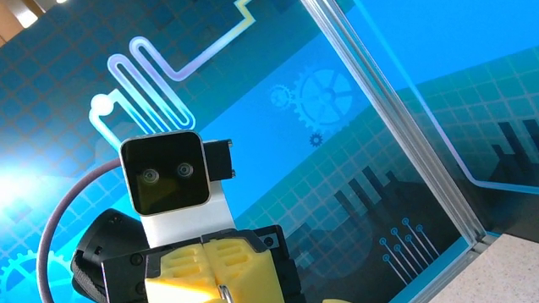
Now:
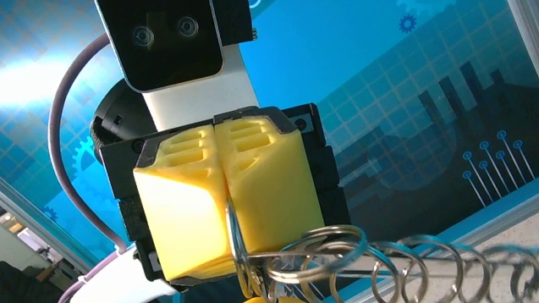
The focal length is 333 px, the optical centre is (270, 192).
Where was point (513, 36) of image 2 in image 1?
[395, 147]
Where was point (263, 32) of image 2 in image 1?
hidden
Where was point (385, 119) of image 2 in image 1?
[310, 216]
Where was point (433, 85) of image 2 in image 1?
[344, 186]
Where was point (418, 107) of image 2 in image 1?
[336, 204]
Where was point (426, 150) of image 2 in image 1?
[349, 239]
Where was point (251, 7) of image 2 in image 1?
[187, 131]
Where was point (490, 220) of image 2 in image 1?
[413, 296]
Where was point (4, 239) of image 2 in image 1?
out of view
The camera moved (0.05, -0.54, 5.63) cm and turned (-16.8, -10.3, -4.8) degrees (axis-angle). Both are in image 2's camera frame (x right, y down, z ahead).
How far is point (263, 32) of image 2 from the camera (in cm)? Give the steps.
Match in image 1: hidden, so can't triangulate
Depth by eye: about 59.1 cm
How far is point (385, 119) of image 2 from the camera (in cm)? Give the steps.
Match in image 1: (310, 216)
Lens distortion: small
With the camera's turn undone = (310, 216) rotated by (16.8, 10.3, 4.8) degrees = (377, 122)
Parallax in x = 377 - 385 = -8 px, too small to triangulate
Depth by eye: about 65.6 cm
